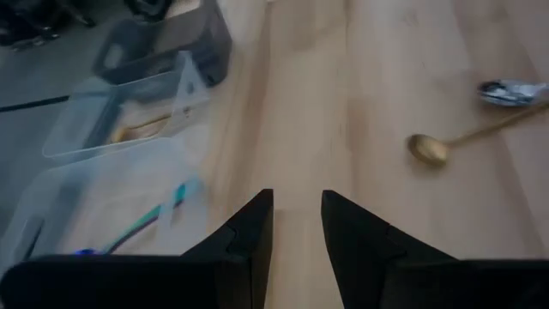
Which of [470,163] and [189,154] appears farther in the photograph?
[189,154]

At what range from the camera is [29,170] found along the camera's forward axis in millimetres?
1962

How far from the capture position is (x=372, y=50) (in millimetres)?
365

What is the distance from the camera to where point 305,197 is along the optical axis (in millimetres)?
288

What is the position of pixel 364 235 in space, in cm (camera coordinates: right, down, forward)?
(2.2, 1.9, 6.9)

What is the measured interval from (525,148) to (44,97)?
3.252m

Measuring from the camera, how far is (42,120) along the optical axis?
2275 millimetres

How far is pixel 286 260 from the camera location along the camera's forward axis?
26.1cm

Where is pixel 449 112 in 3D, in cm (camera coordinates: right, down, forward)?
(18.1, -4.7, 28.7)

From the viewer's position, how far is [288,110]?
1.171ft

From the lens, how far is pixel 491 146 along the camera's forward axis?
0.257m

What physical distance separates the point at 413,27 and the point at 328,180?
0.805 feet

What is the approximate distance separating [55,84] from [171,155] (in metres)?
2.948

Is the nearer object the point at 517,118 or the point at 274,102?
the point at 517,118

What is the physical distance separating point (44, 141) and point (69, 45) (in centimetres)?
138.1

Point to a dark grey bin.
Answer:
(163, 47)

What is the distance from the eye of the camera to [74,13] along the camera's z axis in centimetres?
288.6

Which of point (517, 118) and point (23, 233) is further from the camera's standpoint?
point (23, 233)
